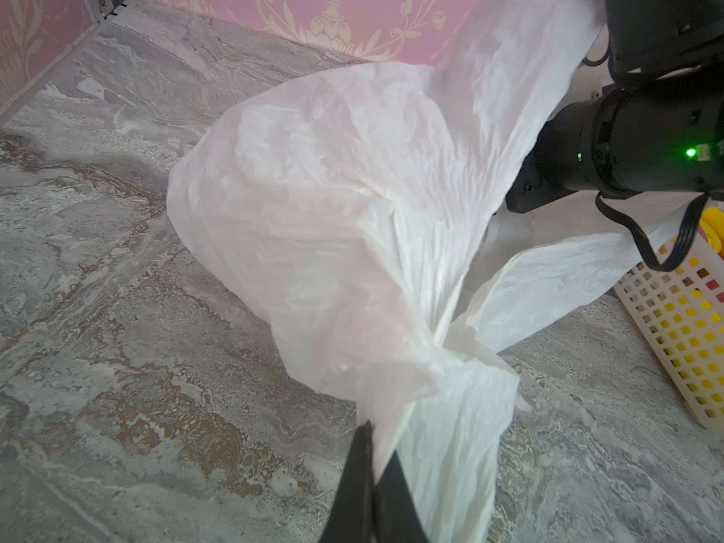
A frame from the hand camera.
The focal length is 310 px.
Approach-axis distance from fingertips to the white perforated basket seen at (718, 347), please. Report lengths in cm. Just the number. 13.5
Which way is the white perforated basket seen at (718, 347) from the fingertips, left or right, and how far, in cm? 29.2 to the right
